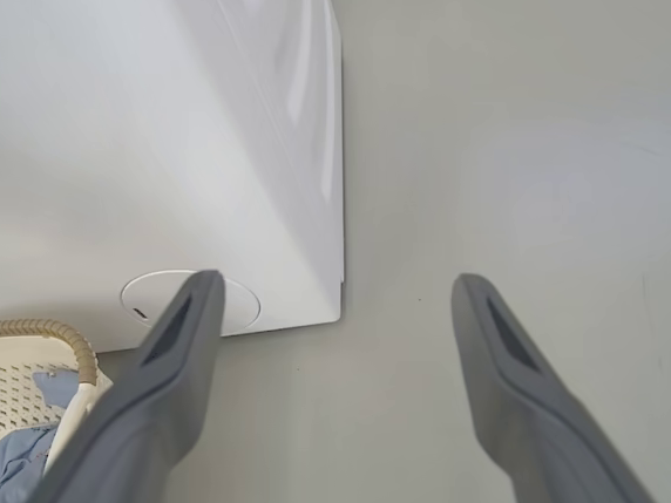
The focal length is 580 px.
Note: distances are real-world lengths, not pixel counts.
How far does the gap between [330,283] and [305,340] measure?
6.9cm

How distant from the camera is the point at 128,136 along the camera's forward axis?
12.01 inches

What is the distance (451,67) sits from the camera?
0.647m

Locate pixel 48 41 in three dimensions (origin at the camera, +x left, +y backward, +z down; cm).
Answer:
(13.3, -25.3, -9.7)

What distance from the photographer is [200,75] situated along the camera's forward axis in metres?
0.274

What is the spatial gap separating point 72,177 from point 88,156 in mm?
24

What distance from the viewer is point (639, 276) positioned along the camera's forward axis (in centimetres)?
45.7

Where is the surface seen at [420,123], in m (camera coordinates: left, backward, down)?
(-0.091, -0.611, -0.138)

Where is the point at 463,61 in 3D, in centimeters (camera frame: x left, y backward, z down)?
(-14.8, -64.7, -21.9)

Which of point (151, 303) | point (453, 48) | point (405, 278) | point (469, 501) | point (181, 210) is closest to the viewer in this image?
point (181, 210)

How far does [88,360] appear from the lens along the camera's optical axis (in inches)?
14.88

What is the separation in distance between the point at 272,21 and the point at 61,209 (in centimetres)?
19.4

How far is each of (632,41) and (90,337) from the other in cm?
61.4

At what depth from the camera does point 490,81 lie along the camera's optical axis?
0.619 meters

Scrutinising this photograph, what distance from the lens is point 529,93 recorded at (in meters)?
0.594

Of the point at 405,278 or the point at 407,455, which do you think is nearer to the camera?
the point at 407,455

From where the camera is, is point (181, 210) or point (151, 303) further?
point (151, 303)

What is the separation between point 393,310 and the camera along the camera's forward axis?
19.63 inches

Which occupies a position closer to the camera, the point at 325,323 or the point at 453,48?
the point at 325,323

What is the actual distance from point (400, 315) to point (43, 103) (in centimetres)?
32.0

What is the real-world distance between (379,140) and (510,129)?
13.6cm

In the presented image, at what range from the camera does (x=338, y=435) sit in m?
0.452

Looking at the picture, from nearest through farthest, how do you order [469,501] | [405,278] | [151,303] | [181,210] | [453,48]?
1. [181,210]
2. [469,501]
3. [151,303]
4. [405,278]
5. [453,48]
